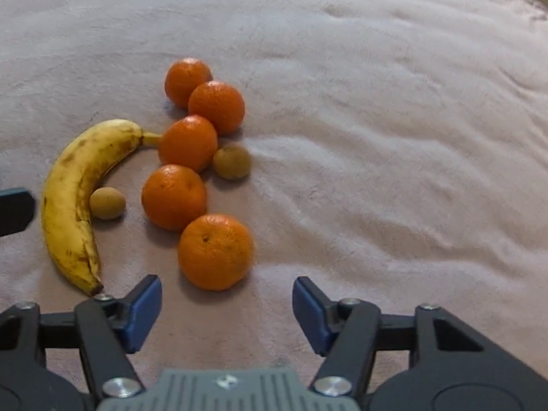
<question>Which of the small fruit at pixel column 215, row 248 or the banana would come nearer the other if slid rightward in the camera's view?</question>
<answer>the banana</answer>
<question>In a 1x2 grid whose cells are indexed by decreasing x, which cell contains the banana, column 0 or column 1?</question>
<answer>column 1</answer>
